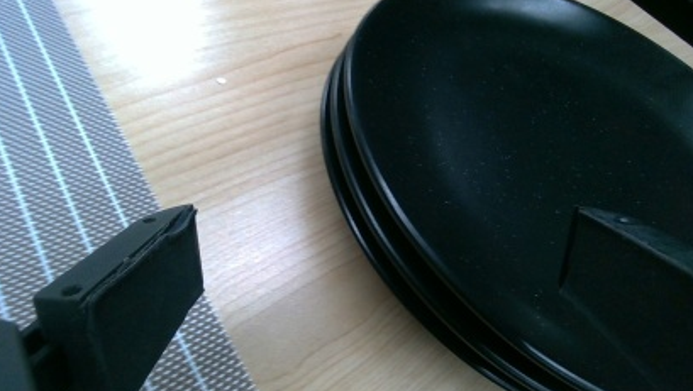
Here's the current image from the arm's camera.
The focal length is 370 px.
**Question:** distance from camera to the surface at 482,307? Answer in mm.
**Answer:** Approximately 105 millimeters.

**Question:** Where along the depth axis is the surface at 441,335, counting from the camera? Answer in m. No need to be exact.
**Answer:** Approximately 0.12 meters.

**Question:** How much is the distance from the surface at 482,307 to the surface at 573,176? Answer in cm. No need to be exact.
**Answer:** Approximately 11 centimeters.

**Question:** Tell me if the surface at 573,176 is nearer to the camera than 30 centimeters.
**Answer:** Yes.

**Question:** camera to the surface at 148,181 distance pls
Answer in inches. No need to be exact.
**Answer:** Approximately 6 inches.

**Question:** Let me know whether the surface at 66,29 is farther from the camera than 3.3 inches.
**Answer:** Yes.

